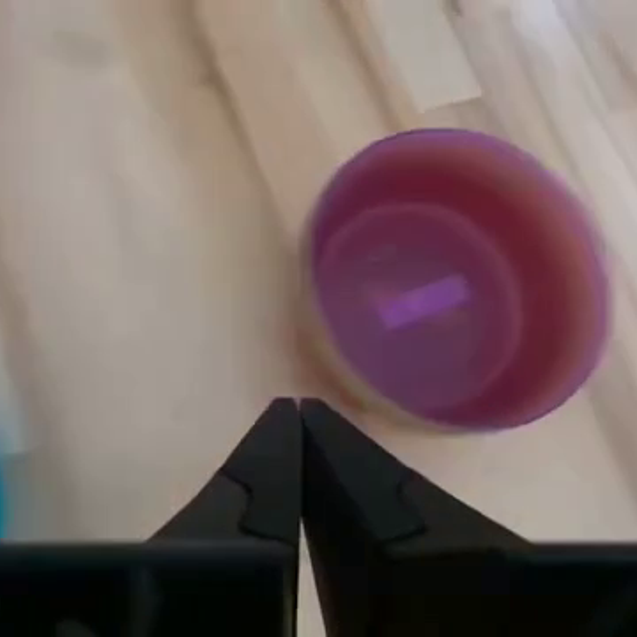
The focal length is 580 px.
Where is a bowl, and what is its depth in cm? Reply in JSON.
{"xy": [457, 285], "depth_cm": 26.6}
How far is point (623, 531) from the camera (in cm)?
26.4
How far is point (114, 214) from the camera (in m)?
0.28
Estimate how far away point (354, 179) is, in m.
0.24
